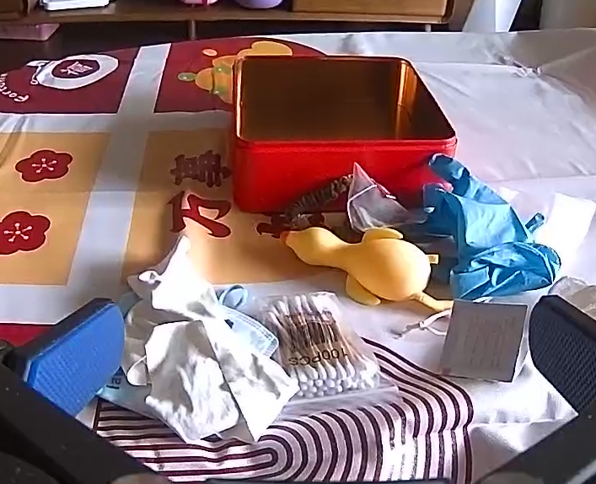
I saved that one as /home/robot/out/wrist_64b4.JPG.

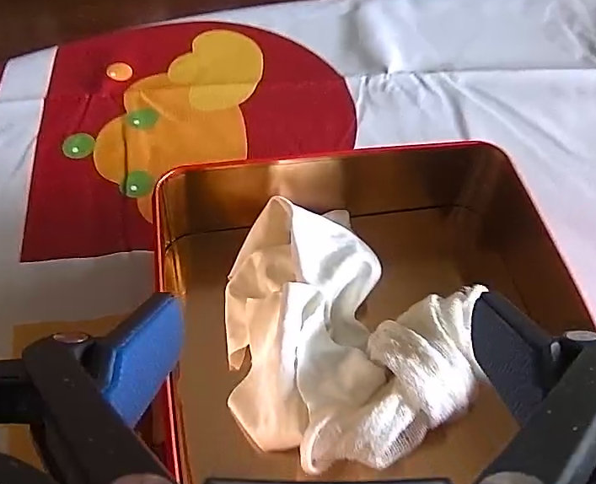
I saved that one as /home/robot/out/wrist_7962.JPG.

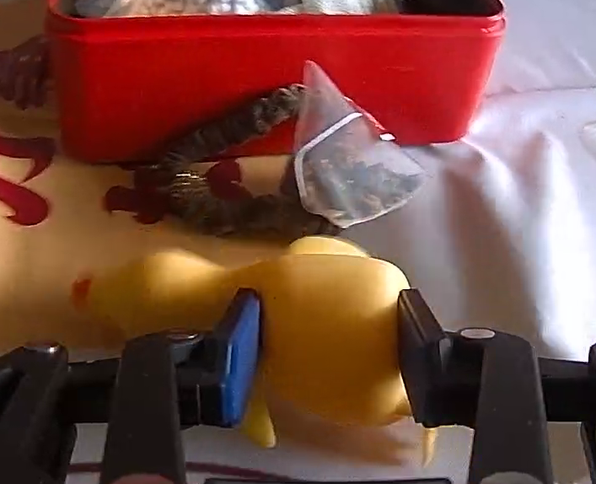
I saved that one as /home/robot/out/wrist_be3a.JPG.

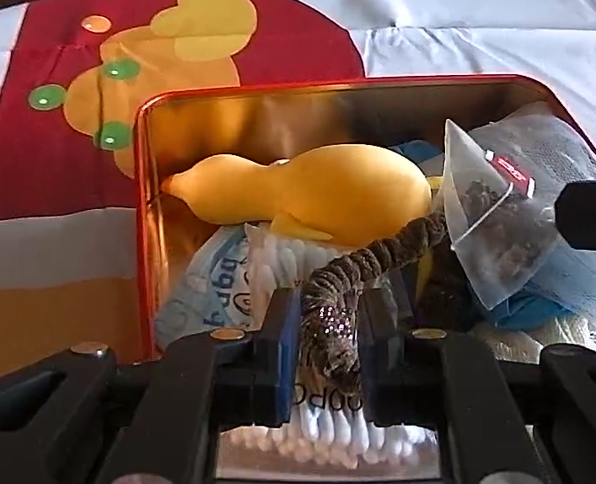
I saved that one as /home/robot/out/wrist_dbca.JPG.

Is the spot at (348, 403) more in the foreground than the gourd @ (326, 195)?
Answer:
Yes.
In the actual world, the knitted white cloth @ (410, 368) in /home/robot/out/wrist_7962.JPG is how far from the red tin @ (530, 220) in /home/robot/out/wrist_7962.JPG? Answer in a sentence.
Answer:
The distance of the knitted white cloth @ (410, 368) in /home/robot/out/wrist_7962.JPG from the red tin @ (530, 220) in /home/robot/out/wrist_7962.JPG is about 4.1 in.
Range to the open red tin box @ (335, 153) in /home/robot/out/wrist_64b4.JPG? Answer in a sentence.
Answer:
The open red tin box @ (335, 153) in /home/robot/out/wrist_64b4.JPG has a depth from the camera of 19.2 in.
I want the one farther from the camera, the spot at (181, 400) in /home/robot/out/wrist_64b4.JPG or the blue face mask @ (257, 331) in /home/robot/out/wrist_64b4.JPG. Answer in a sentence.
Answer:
Of the spot at (181, 400) in /home/robot/out/wrist_64b4.JPG and the blue face mask @ (257, 331) in /home/robot/out/wrist_64b4.JPG, the one with the larger depth is the blue face mask @ (257, 331) in /home/robot/out/wrist_64b4.JPG.
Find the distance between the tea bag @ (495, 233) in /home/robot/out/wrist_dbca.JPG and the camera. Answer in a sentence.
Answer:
Seen from the camera, the tea bag @ (495, 233) in /home/robot/out/wrist_dbca.JPG lies at a depth of 7.8 in.
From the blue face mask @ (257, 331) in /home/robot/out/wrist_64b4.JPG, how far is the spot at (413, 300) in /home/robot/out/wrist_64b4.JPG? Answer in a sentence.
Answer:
Measured in 3D, the distance from the blue face mask @ (257, 331) in /home/robot/out/wrist_64b4.JPG to the spot at (413, 300) in /home/robot/out/wrist_64b4.JPG is 4.7 in.
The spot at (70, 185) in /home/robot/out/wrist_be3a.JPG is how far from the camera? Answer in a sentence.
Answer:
In camera coordinates, the spot at (70, 185) in /home/robot/out/wrist_be3a.JPG has a depth of 9.4 in.
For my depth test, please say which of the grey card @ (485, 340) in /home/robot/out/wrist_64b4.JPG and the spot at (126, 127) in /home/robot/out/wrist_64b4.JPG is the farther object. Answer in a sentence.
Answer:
Depth comparison of the grey card @ (485, 340) in /home/robot/out/wrist_64b4.JPG and the spot at (126, 127) in /home/robot/out/wrist_64b4.JPG: the farther is the spot at (126, 127) in /home/robot/out/wrist_64b4.JPG.
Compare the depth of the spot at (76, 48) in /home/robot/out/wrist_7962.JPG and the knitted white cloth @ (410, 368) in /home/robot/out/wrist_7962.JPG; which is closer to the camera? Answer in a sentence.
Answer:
Comparing the spot at (76, 48) in /home/robot/out/wrist_7962.JPG with the knitted white cloth @ (410, 368) in /home/robot/out/wrist_7962.JPG, the nearer to the camera is the knitted white cloth @ (410, 368) in /home/robot/out/wrist_7962.JPG.
